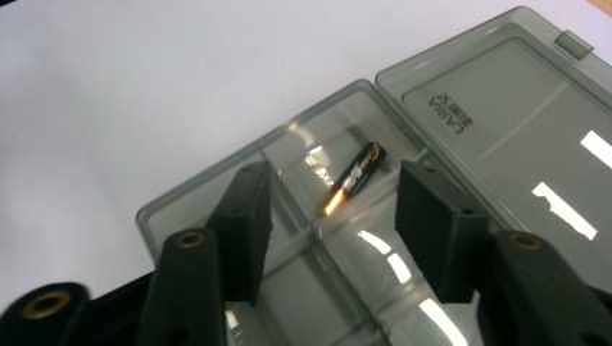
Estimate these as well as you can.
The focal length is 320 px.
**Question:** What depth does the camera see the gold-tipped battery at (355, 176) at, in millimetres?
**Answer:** Depth: 175 millimetres.

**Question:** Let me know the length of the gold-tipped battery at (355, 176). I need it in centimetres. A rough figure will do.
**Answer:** Best guess, 5 centimetres.

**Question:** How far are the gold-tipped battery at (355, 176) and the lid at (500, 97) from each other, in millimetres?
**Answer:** Straight line: 107 millimetres.

